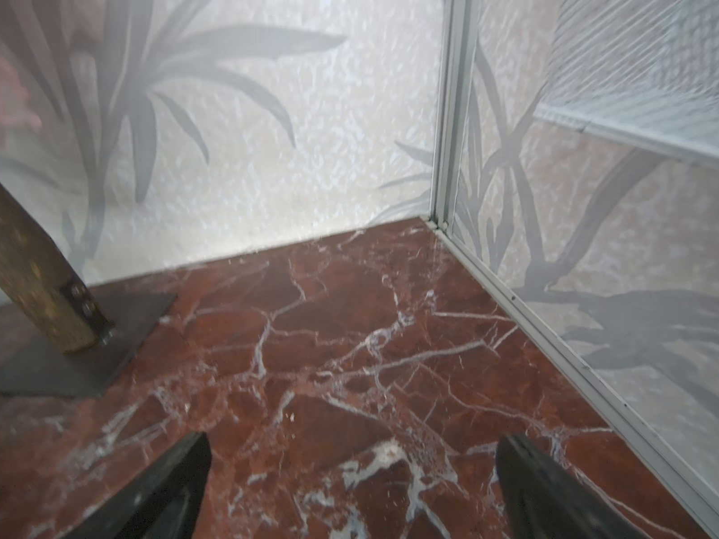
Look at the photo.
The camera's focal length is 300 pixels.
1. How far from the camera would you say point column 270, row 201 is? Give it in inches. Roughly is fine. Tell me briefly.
The estimated depth of point column 270, row 201 from the camera is 19 inches.
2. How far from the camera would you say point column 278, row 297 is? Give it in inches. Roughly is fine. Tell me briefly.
The estimated depth of point column 278, row 297 from the camera is 15 inches.
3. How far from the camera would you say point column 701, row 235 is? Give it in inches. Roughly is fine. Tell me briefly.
The estimated depth of point column 701, row 235 from the camera is 9 inches.
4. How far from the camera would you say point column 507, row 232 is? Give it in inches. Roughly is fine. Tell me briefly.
The estimated depth of point column 507, row 232 from the camera is 17 inches.
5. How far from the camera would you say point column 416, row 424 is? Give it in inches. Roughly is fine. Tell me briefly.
The estimated depth of point column 416, row 424 from the camera is 10 inches.
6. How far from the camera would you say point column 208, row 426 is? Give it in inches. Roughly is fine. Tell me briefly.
The estimated depth of point column 208, row 426 from the camera is 10 inches.
